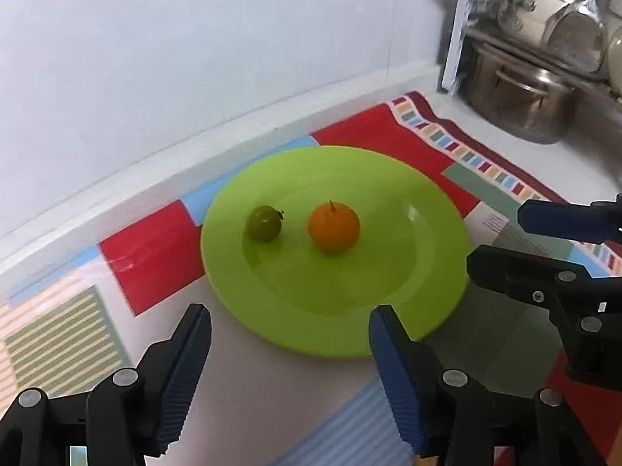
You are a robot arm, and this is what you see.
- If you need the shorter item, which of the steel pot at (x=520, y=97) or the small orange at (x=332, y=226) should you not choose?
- the steel pot
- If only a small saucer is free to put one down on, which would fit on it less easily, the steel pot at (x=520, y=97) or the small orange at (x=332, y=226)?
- the steel pot
